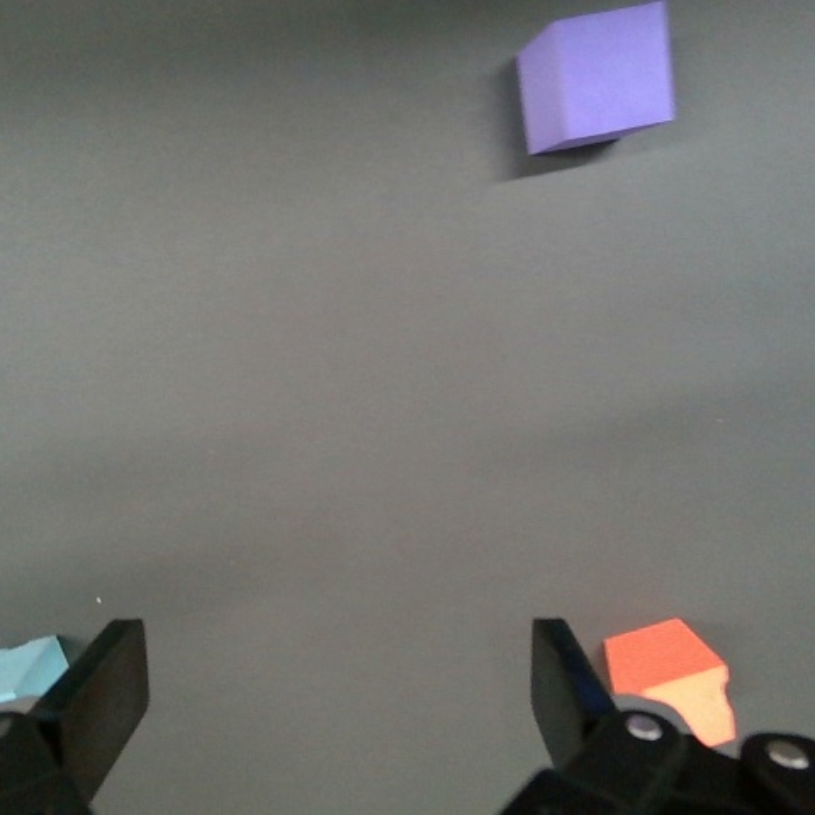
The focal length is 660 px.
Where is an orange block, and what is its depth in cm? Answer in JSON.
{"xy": [666, 668], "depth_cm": 46.1}
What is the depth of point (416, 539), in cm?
46.6
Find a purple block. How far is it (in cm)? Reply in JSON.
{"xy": [595, 77], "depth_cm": 35.0}
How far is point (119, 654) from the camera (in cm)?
13.7
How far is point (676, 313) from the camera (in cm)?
44.6
